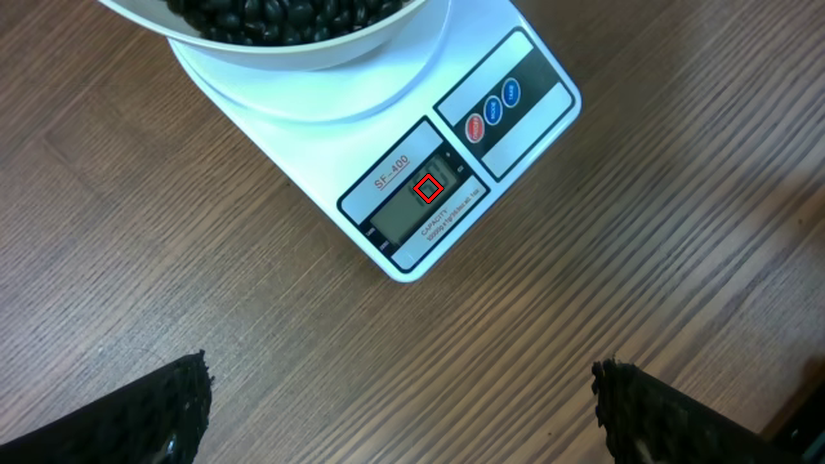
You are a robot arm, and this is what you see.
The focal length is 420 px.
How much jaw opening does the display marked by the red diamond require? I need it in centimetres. 2.0 cm.
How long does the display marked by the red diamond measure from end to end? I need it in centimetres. 5.1 cm.
